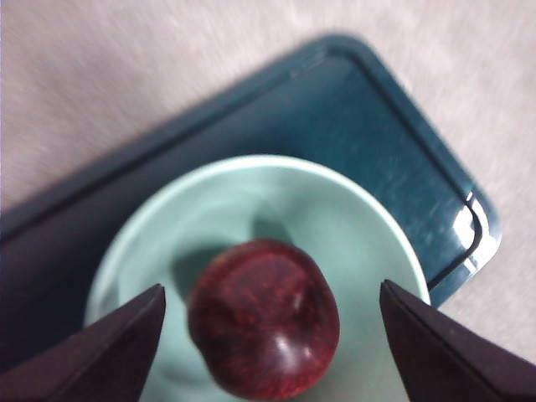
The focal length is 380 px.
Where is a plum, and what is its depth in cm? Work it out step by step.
Position in the image: (265, 316)
Endpoints: (201, 355), (327, 286)
Apparent size = sqrt((327 - 201)^2 + (355 - 286)^2) = 144 px
True size ≈ 5.4 cm
Distance = focal length * true size / apparent size = 380 * 5.4 / 144 = 14.2 cm
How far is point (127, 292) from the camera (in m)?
0.146
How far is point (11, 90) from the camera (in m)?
0.193
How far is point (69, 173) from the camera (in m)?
0.188
